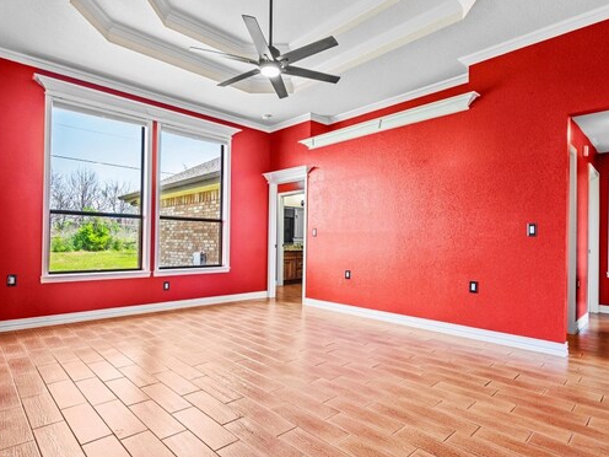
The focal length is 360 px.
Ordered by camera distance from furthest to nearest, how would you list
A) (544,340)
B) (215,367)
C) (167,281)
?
(167,281), (544,340), (215,367)

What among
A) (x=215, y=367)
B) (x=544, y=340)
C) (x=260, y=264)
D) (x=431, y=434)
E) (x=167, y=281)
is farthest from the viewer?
(x=260, y=264)

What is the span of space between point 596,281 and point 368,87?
15.3 feet

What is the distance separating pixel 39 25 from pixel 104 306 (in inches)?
125

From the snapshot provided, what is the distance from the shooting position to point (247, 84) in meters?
4.84

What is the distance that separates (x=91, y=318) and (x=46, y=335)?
729 mm

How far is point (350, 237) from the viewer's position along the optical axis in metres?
5.33

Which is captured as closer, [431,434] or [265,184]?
[431,434]

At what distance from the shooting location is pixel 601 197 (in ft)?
18.9

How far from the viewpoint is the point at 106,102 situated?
4575 mm

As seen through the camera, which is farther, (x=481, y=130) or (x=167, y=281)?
(x=167, y=281)

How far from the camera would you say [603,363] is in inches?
127

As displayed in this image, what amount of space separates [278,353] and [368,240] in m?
2.31

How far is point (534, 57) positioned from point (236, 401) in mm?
4111

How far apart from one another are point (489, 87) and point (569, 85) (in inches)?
28.5

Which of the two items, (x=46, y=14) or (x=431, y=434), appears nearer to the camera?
(x=431, y=434)

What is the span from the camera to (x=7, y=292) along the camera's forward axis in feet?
12.7

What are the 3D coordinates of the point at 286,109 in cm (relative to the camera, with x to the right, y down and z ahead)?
(-29, -185, 567)

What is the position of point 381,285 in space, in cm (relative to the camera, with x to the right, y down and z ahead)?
(104, 78, 489)

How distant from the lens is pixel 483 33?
3536 mm

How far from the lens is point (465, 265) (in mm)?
4058

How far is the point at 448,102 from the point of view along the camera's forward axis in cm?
415

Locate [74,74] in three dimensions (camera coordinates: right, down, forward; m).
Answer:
(-2.80, -1.87, 4.37)
